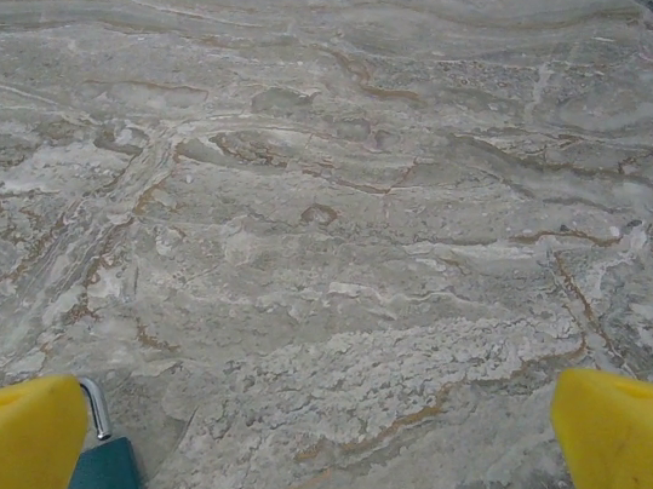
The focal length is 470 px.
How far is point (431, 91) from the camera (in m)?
0.254
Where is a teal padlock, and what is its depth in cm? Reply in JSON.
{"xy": [107, 477], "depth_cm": 13.3}
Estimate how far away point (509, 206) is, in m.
0.205
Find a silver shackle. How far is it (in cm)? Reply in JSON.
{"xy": [98, 406], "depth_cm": 15.0}
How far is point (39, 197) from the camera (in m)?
0.203
